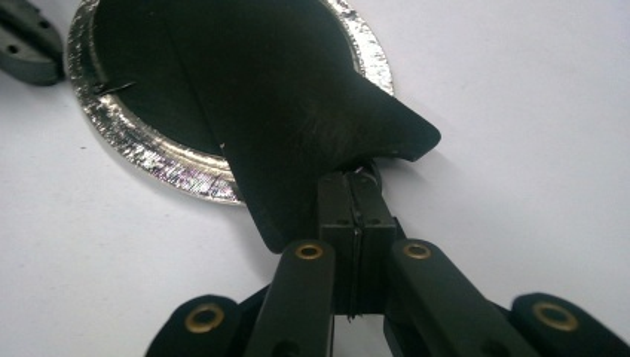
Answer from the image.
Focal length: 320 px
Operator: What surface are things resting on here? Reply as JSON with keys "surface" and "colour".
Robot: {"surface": "plain flat surface", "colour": "white"}
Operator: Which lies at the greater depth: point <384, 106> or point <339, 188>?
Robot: Point <384, 106>
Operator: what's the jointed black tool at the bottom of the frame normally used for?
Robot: gripping and holding objects
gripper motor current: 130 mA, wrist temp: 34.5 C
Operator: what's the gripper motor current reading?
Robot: 130 mA
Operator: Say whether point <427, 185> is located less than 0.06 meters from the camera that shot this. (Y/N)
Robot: N
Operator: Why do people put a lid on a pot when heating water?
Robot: It keeps the heat in so the water boils sooner.
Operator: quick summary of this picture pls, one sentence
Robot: A black robot gripper is holding a flat black piece that lies over a round black object with a shiny silver rim, on a plain white surface.
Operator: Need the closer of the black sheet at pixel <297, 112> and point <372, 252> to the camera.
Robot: Point <372, 252>
